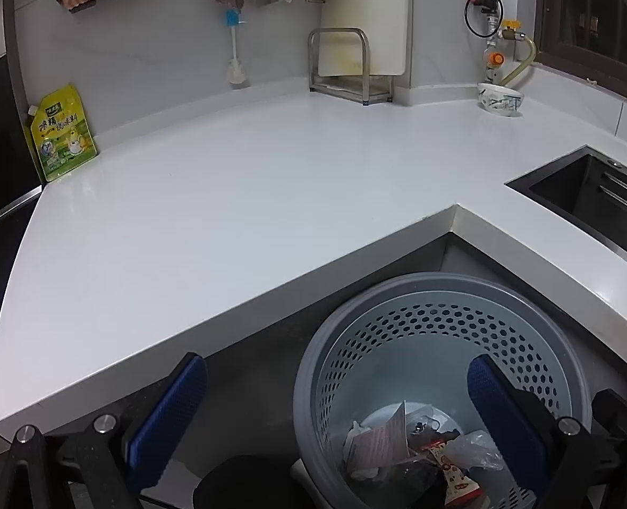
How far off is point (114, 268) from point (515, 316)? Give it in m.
0.403 meters.
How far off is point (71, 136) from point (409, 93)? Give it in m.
0.716 meters.
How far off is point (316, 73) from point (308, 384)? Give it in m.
0.745 meters.
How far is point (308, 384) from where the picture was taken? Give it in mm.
243 millimeters.
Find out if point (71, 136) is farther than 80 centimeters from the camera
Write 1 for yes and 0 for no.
0
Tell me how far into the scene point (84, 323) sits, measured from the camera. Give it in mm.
213 millimeters.
